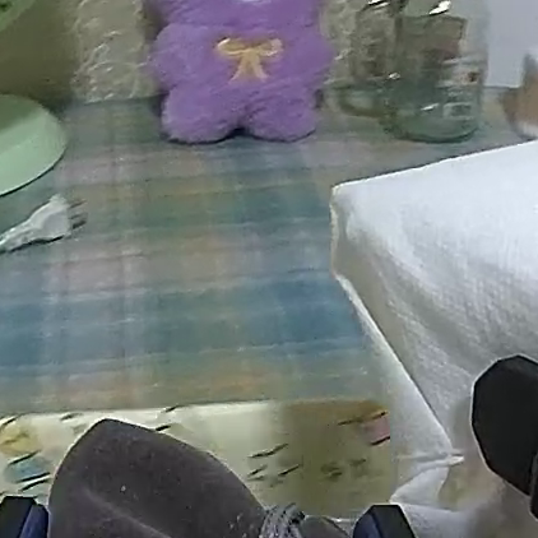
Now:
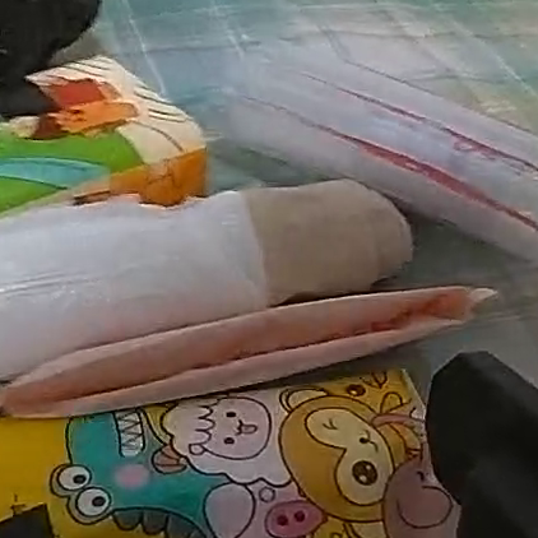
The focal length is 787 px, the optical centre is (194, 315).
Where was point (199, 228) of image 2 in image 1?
out of view
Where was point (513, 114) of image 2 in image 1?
out of view
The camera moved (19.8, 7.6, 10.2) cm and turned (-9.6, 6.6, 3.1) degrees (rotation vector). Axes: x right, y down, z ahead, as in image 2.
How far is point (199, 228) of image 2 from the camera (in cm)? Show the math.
Same point in image 1: out of view, so can't triangulate
Estimated depth ≈ 15.8 cm
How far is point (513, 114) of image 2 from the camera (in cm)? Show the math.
Same point in image 1: out of view, so can't triangulate
Estimated depth ≈ 22.3 cm
